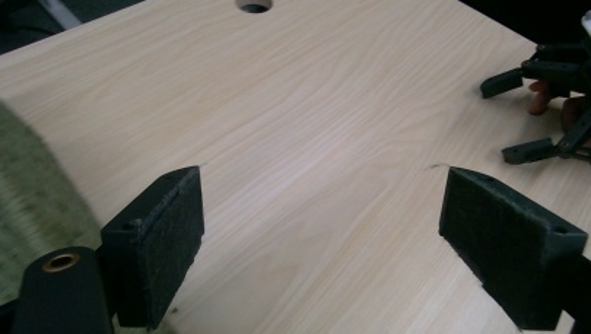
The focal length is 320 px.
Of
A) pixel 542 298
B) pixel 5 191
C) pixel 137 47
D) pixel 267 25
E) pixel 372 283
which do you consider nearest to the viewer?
pixel 542 298

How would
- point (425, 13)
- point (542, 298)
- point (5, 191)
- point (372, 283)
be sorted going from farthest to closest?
point (425, 13) → point (372, 283) → point (5, 191) → point (542, 298)

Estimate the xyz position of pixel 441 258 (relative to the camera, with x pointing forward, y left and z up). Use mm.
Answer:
(262, -121, -76)

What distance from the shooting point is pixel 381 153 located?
0.310 m

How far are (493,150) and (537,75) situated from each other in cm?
9.9

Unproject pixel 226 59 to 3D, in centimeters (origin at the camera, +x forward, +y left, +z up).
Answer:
(35.5, 7.7, 12.1)

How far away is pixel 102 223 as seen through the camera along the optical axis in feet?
0.812

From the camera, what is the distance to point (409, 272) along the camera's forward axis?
0.832 ft

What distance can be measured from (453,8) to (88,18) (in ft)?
4.950

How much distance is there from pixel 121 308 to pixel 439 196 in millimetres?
283

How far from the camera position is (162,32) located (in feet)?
1.199

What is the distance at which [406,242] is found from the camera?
266 mm

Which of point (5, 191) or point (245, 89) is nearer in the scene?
point (5, 191)

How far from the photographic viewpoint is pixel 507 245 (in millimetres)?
73

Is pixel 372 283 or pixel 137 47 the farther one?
pixel 137 47

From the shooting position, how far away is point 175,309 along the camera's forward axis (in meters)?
0.222

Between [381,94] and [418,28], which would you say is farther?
[418,28]

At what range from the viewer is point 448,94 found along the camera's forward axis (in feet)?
1.202

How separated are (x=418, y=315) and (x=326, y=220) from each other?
99mm

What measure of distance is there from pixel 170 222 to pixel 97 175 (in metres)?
0.237

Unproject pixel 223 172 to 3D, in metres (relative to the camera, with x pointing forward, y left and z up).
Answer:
(0.281, 0.063, -0.005)

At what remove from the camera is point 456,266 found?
0.853 ft

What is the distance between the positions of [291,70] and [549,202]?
0.958 ft
